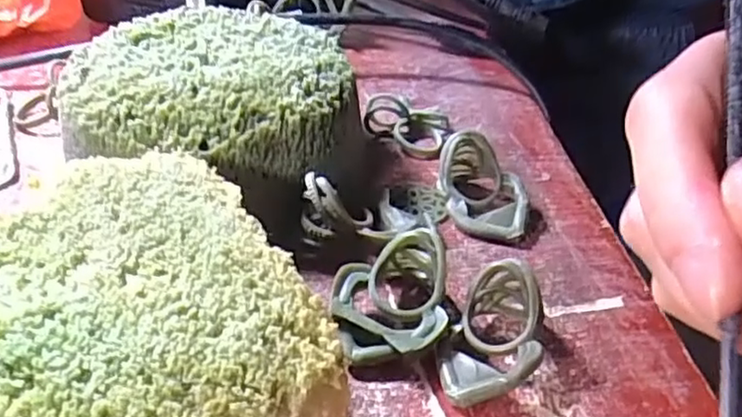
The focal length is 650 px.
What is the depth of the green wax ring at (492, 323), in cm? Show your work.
Edge pixels: (527, 265), (456, 406)
True size ≈ 4.6 cm
Size in pixels = √((527 − 456)² + (406 − 265)²) = 158 px
Depth = focal length × true size ÷ size in pixels = 650 × 4.6 ÷ 158 = 18.9 cm
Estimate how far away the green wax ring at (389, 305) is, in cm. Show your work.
Edge pixels: (392, 237), (392, 359)
True size ≈ 3.7 cm
Size in pixels = 359 − 237 = 122 px
Depth = focal length × true size ÷ size in pixels = 650 × 3.7 ÷ 122 = 19.7 cm
